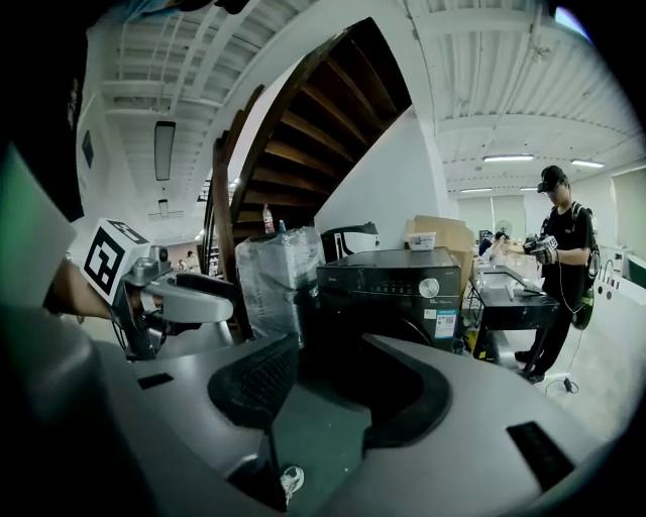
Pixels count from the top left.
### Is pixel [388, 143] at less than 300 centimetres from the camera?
yep

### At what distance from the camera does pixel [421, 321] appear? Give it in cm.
around 45.6 centimetres

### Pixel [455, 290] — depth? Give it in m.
around 0.387 metres

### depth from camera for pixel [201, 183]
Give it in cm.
around 235.8 centimetres

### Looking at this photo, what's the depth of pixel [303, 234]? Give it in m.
around 1.081 metres

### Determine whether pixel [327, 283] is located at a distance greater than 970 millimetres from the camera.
nope

